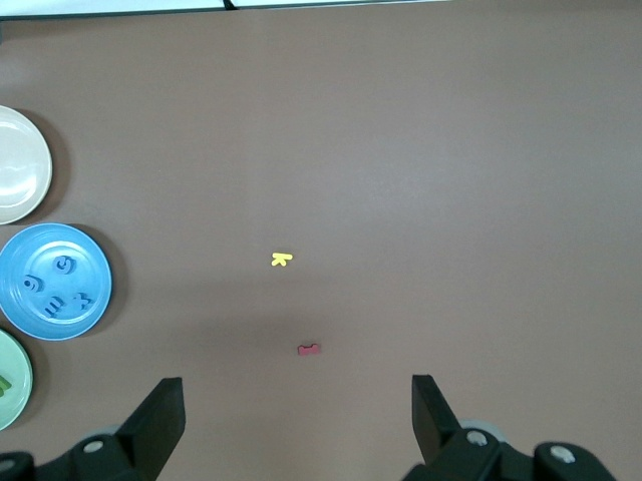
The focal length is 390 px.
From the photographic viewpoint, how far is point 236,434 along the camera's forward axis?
67.7 cm

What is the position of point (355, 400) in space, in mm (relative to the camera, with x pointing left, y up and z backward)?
(-56, -274, -670)

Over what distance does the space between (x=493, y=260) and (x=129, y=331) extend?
0.64 metres

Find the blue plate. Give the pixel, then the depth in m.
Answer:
(30, 256), 0.660 m

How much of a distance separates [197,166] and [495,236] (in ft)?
1.69

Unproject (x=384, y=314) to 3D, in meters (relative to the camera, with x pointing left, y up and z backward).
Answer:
(-0.105, -0.123, -0.661)

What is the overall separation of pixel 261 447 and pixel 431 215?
1.638ft

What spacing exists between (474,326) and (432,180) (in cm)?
25.7

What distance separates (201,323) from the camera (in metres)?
0.67

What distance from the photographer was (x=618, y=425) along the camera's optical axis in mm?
662

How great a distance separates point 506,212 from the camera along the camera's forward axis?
2.123ft

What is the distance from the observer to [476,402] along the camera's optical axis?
26.20 inches

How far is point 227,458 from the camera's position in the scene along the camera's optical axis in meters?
0.68

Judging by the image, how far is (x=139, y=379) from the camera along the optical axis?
67.5 centimetres

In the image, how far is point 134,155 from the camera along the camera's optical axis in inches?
25.77
